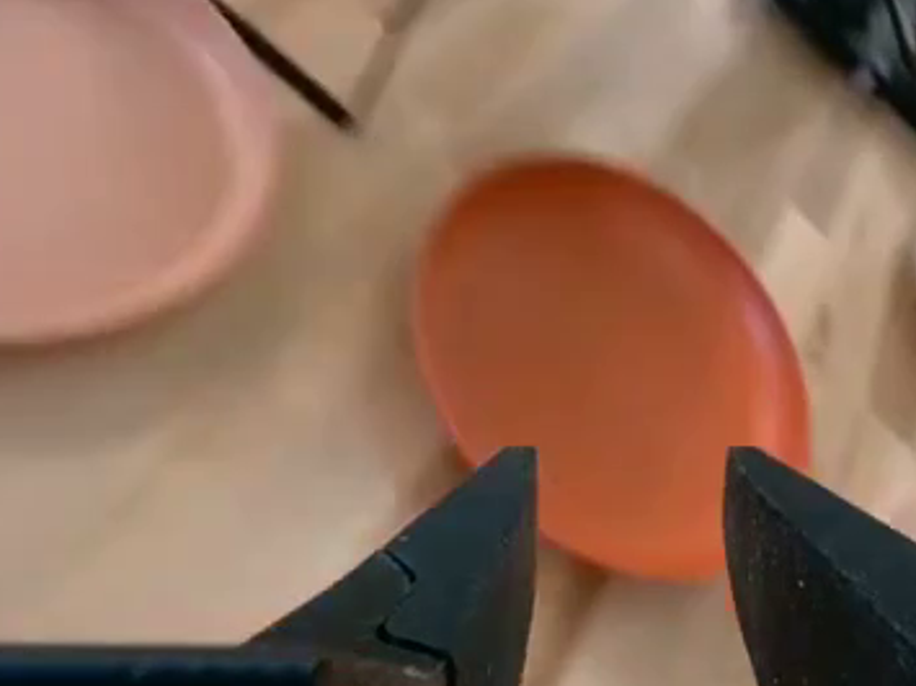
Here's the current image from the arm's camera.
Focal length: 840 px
> As viewed from the wrist camera, by how much is the tan plate at <6, 148> above or below the gripper's line in mm? A rough figure will do.
20 mm up.
> The tan plate at <6, 148> — left of the gripper or not?
[A] Yes [B] No
[A]
> Ignoring left-right and up-down, how far ahead of the fingers along the gripper's pointing direction is the terracotta plate at <602, 344>?
[A] 261 mm [B] 125 mm
[A]
> How far must the jaws travel forward to reach the level of the tan plate at <6, 148>?
[A] 196 mm [B] 274 mm [C] 385 mm
[A]
